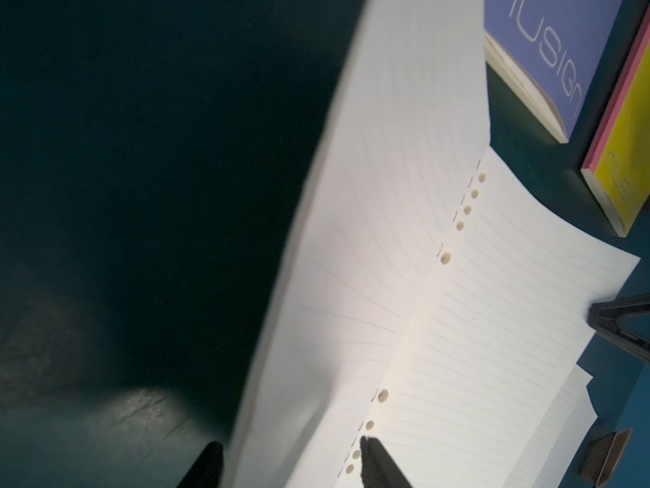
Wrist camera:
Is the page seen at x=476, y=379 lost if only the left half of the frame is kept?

yes

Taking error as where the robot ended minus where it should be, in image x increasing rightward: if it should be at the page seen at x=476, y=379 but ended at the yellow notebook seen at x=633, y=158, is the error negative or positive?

positive

